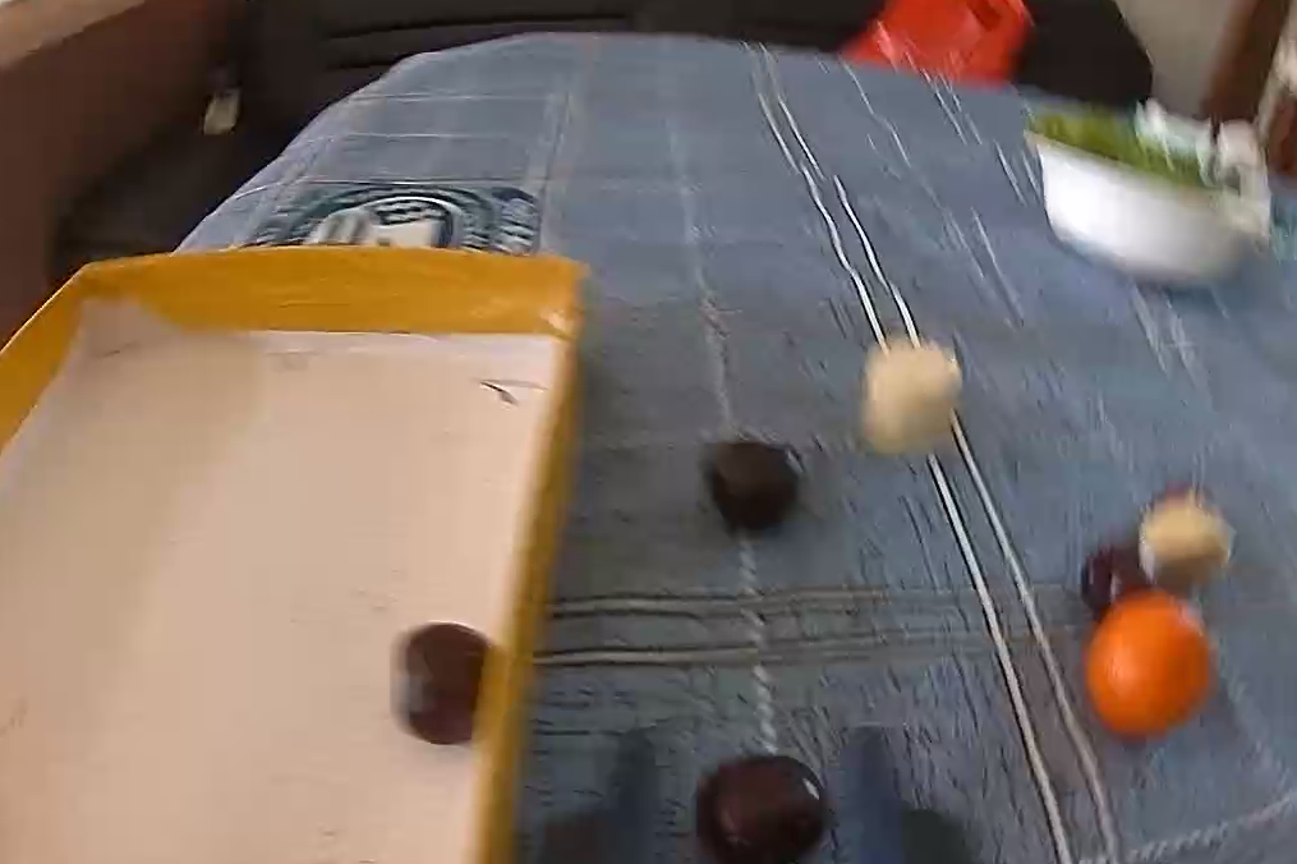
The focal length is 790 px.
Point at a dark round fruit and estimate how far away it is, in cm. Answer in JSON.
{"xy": [763, 812], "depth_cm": 15.9}
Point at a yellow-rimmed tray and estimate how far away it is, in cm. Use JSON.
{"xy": [156, 285], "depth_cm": 23.7}
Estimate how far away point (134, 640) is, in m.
0.171
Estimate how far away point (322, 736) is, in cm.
16.9
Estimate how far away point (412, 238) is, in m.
0.339
